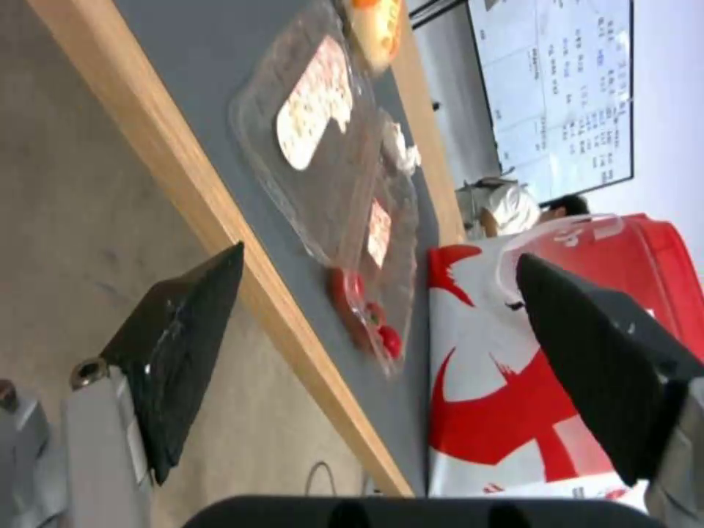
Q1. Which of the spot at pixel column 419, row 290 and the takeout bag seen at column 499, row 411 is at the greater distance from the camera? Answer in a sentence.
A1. The spot at pixel column 419, row 290 is the more distant one.

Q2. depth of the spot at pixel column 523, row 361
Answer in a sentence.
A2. I'd say 15.1 in.

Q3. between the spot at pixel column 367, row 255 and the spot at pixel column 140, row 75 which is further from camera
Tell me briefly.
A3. Looks like the spot at pixel column 367, row 255.

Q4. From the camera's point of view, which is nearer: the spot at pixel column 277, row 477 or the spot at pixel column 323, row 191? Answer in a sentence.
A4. The spot at pixel column 323, row 191 is closest.

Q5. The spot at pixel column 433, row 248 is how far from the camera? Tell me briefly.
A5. Somewhere near 23.4 in.

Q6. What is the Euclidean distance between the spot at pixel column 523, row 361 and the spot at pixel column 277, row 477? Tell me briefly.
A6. Close to 46.4 in.

